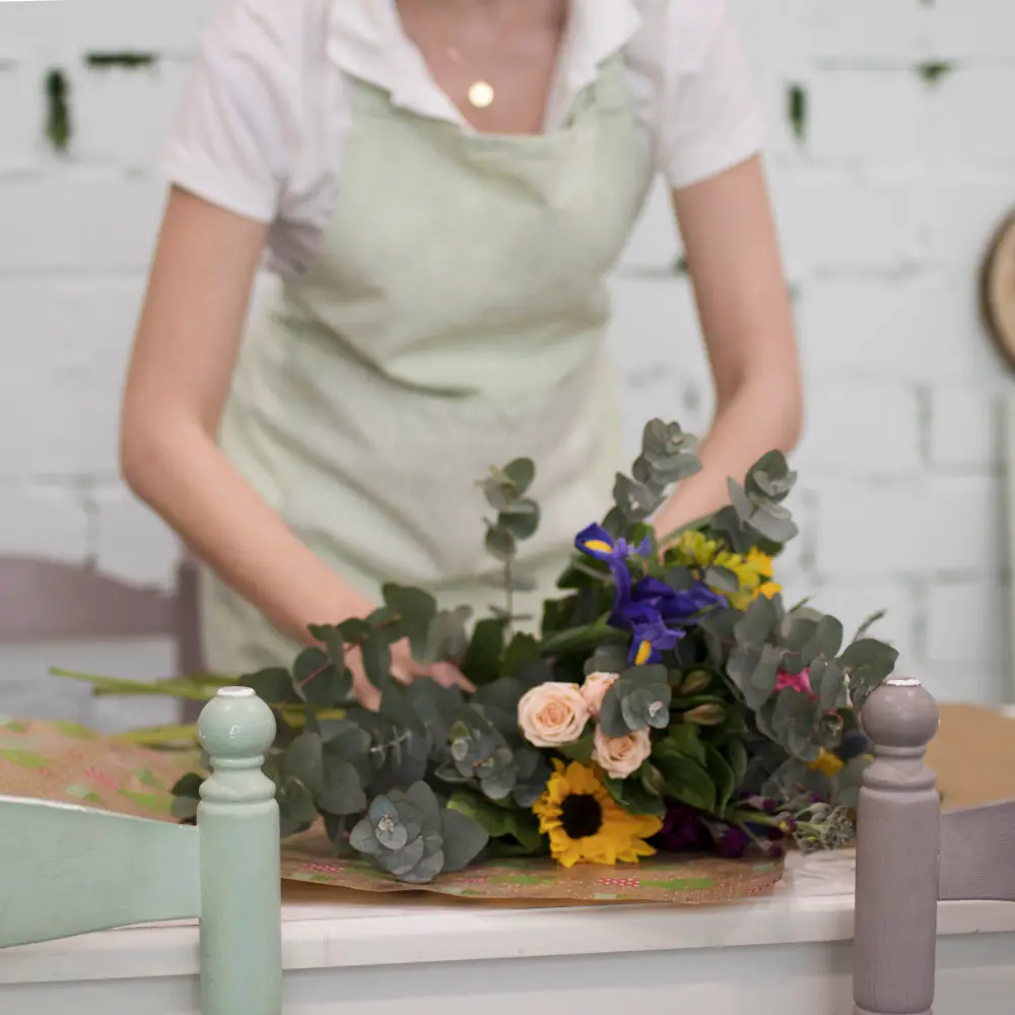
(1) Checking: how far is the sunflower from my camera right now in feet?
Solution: 5.0
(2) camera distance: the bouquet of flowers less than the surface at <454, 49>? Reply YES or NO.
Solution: YES
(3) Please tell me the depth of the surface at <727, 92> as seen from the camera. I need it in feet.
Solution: 6.7
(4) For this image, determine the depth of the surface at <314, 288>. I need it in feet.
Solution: 6.7
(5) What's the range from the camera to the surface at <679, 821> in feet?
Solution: 5.0
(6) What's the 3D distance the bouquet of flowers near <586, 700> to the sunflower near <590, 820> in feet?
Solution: 0.3
